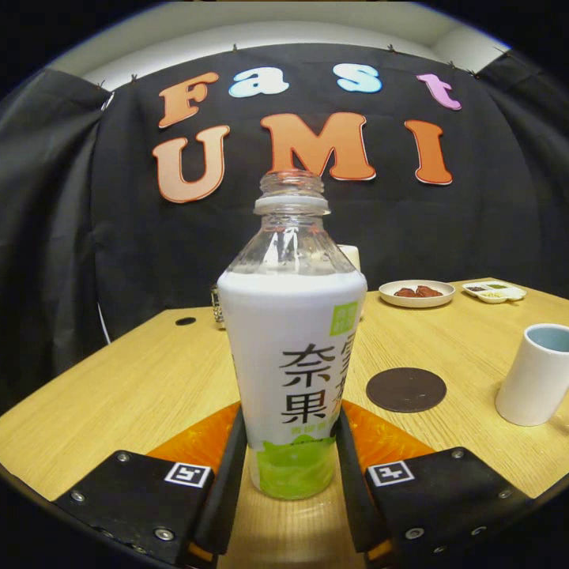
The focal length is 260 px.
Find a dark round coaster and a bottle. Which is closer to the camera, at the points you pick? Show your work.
Dark round coaster: at (406, 390), depth ≈ 26.2 cm
Bottle: at (290, 281), depth ≈ 8.3 cm
Depths: 8.3 < 26.2
Closer: bottle
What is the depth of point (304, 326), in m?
0.09
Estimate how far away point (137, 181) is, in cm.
71.2
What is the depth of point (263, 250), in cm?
9.3
